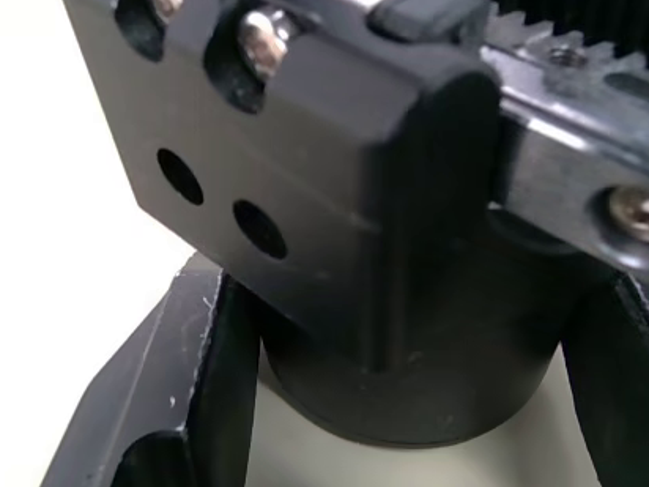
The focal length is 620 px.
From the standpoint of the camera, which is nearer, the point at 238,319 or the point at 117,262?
the point at 238,319

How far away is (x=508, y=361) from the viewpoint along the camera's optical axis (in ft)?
0.248

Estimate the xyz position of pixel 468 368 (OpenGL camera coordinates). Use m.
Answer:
(0.017, -0.015, -0.073)

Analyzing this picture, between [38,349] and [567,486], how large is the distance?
8.3 cm

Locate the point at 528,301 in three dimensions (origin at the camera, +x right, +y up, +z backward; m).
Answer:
(0.022, -0.006, -0.068)

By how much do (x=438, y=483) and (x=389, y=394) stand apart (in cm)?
2.3

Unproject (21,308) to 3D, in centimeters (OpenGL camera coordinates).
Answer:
(-5.0, -1.1, -10.6)

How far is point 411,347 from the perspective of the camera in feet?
0.204

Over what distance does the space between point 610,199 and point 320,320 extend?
0.093 feet

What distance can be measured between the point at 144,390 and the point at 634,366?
5.3 centimetres

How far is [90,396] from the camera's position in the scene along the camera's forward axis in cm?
6.4

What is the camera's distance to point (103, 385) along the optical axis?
2.55 inches

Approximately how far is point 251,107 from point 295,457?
0.189 feet

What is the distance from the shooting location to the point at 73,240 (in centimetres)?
11.6

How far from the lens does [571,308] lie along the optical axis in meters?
0.076

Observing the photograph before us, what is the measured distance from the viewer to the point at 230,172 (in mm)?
56

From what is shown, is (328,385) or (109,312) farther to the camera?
(109,312)

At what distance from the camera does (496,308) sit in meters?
0.065

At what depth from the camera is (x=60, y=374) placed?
0.098 meters
